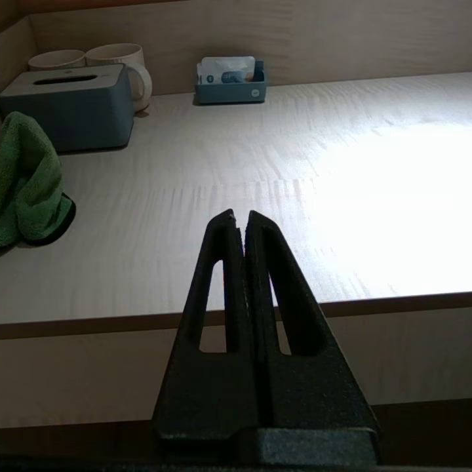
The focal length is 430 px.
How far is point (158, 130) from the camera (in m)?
0.645
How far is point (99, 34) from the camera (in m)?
0.695
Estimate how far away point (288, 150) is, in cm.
56.5
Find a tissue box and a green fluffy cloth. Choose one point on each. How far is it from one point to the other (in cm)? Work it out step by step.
Tissue box: pixel (77, 102), depth ≈ 55.3 cm
Green fluffy cloth: pixel (16, 207), depth ≈ 43.7 cm
Gap across the image ≈ 14.9 cm
Depth gap = 55.3 - 43.7 = 11.6 cm
Distance = √(gap across the image² + depth gap²) = √(14.9² + 11.6²) = 18.9 cm
